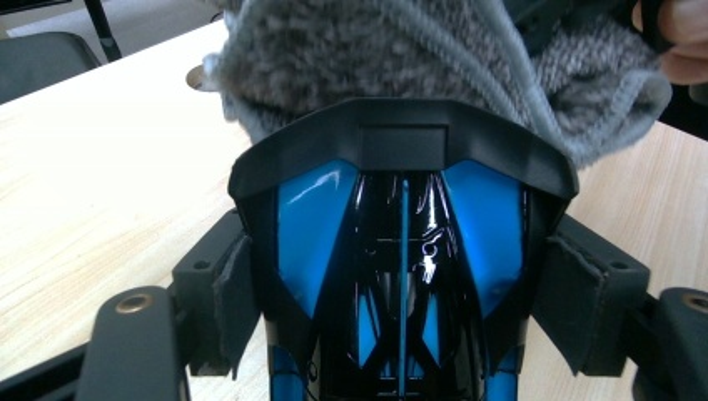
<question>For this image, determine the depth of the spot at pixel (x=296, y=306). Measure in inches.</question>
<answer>about 2.8 inches</answer>
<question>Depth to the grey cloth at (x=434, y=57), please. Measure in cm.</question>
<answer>about 9.6 centimetres</answer>
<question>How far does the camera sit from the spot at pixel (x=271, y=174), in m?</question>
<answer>about 0.068 metres</answer>
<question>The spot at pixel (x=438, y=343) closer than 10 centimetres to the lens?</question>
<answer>yes</answer>
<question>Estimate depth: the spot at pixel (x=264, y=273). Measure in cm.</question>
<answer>about 7.2 centimetres</answer>
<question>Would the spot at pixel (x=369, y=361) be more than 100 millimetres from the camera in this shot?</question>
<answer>no</answer>
